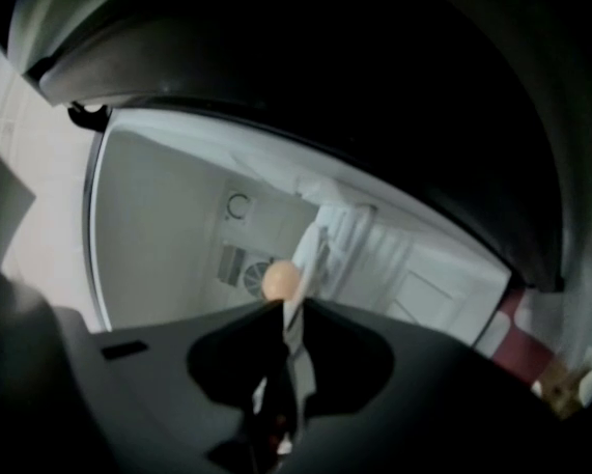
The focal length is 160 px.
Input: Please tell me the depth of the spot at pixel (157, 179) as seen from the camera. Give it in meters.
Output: Approximately 0.120 m
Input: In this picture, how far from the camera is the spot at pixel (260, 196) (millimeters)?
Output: Approximately 266 mm
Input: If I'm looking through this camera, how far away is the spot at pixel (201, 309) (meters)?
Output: Approximately 0.321 m
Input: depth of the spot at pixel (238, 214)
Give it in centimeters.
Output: Approximately 27.3 cm
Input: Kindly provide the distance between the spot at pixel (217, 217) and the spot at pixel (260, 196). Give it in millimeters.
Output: Approximately 94 mm
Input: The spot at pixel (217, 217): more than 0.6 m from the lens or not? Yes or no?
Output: No
